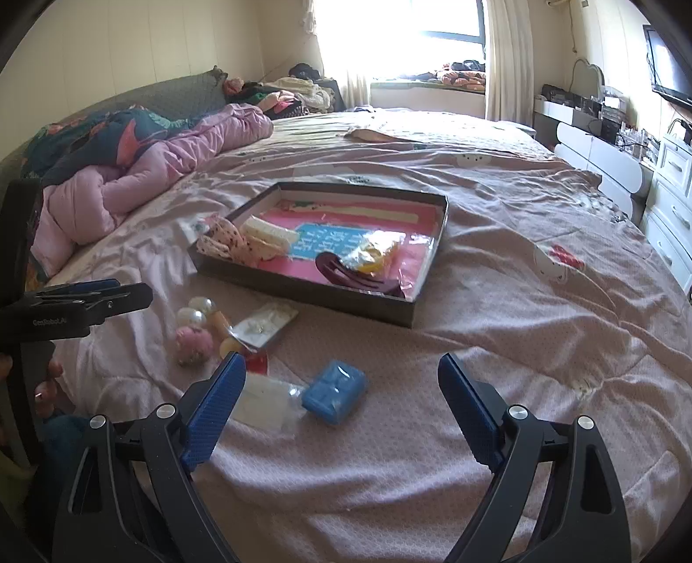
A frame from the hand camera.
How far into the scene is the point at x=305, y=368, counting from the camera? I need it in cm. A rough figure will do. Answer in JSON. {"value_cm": 21}
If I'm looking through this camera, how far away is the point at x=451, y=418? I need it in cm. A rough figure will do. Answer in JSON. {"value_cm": 17}
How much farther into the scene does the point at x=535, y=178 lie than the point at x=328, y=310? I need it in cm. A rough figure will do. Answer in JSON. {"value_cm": 22}
